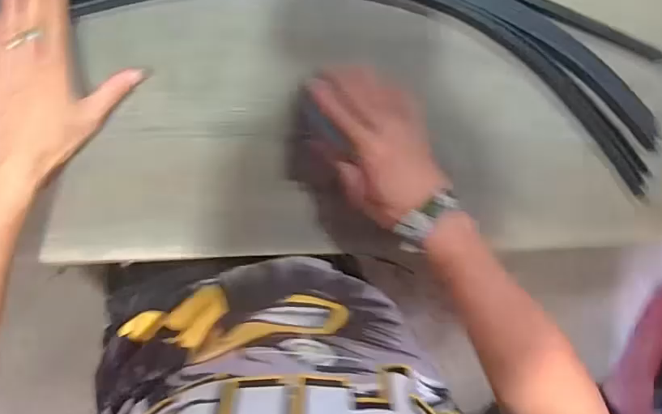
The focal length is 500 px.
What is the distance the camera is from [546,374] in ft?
1.163

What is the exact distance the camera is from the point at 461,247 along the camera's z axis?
15.96 inches

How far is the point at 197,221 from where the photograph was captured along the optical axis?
0.488 meters

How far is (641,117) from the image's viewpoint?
56.6 cm

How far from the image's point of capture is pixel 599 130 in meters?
0.564

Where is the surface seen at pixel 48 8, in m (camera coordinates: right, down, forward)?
(-0.234, -0.176, 0.353)

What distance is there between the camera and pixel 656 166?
593 mm

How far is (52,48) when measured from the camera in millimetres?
353

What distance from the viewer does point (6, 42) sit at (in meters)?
0.343

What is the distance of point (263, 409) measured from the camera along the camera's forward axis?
0.233 meters

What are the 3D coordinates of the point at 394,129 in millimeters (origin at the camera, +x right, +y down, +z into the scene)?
(59, -70, 448)

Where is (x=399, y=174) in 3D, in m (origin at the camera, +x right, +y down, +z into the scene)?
(0.058, -0.028, 0.423)
